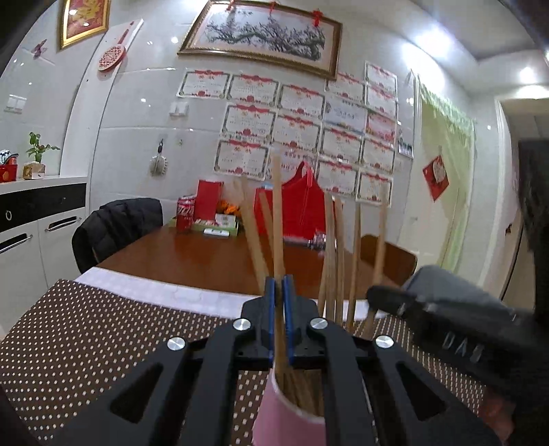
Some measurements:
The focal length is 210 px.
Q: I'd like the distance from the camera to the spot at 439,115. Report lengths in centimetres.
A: The spot at 439,115 sits about 115.9 centimetres away.
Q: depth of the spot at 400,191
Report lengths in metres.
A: About 1.232 metres.
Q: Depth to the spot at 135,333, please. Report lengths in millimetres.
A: 215 millimetres from the camera.
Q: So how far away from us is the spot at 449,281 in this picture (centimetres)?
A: The camera is 47.9 centimetres from the spot at 449,281.
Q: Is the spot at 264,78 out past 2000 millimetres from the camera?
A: No.
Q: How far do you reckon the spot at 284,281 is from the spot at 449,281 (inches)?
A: Around 25.9 inches.
